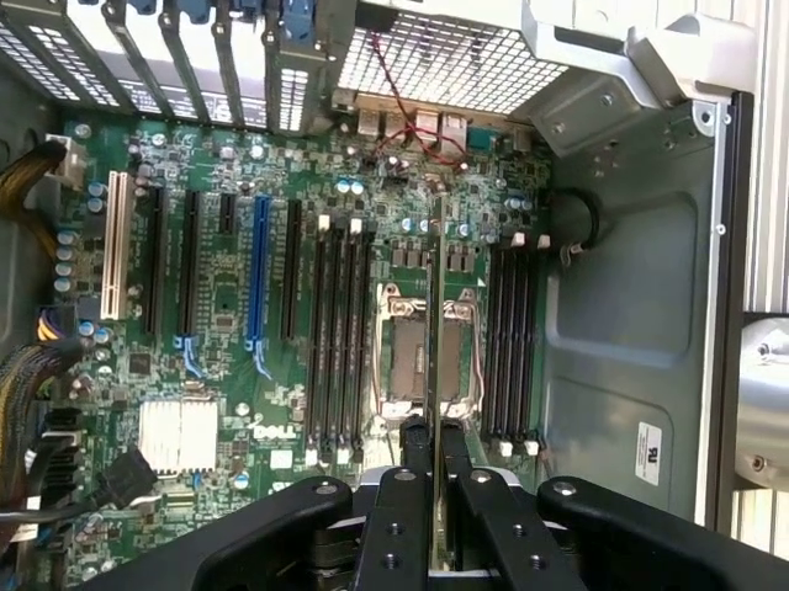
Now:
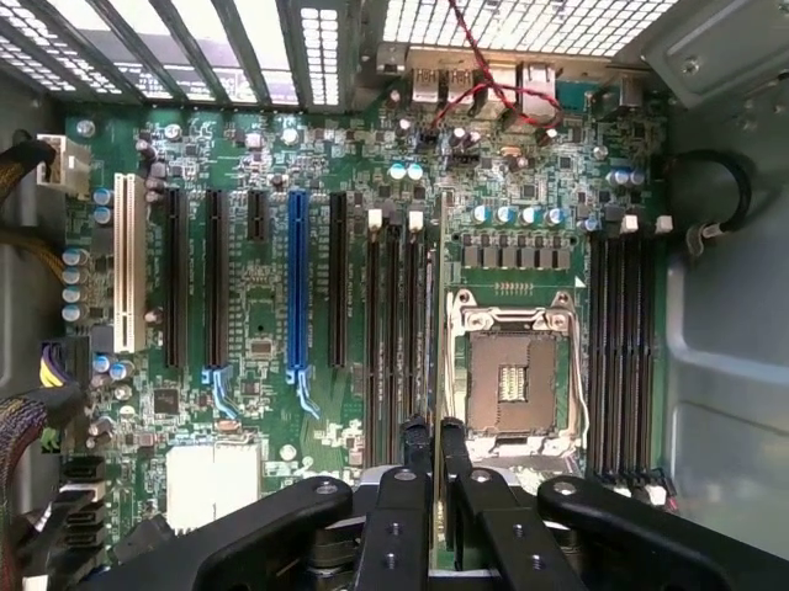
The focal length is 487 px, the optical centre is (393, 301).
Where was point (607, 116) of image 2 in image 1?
[506, 156]
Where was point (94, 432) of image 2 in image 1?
[77, 386]
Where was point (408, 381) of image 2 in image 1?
[344, 354]
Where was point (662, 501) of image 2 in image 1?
[536, 452]
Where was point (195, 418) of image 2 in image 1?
[164, 378]
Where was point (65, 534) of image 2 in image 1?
[46, 473]
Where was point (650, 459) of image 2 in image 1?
[529, 422]
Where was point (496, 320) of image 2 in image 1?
[415, 309]
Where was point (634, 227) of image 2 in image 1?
[522, 242]
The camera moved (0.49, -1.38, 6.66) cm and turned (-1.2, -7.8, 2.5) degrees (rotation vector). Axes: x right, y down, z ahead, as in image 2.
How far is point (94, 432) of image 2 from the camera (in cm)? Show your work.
Match in image 1: (77, 386)
Lens distortion: small
Without the rotation = (77, 386) rotated by (1.2, 7.8, -2.5) degrees = (168, 381)
Parallax in x = 168 - 94 = 74 px
Pixels from centre = 168 - 393 = -225 px
Depth = (focal length · move right - pixels from centre · move ahead) / parallax = (487 · 0.49 - (-225) · 6.66) / 74 = (238.63 - (-1498.5)) / 74 = 1737.13 / 74 = 23.5 cm
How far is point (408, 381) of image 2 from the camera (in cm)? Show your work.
Match in image 1: (344, 354)
Lens distortion: small
Without the rotation = (344, 354) rotated by (1.2, 7.8, -2.5) degrees = (413, 344)
Parallax in y = 344 - 381 = -37 px
Pixels from centre = 344 - 301 = 43 px
Depth = (focal length · move down - pixels from centre · move ahead) / parallax = (487 · (-1.38) - 43 · 6.66) / (-37) = (-672.06 - 286.38) / (-37) = -958.44 / (-37) = 25.9 cm
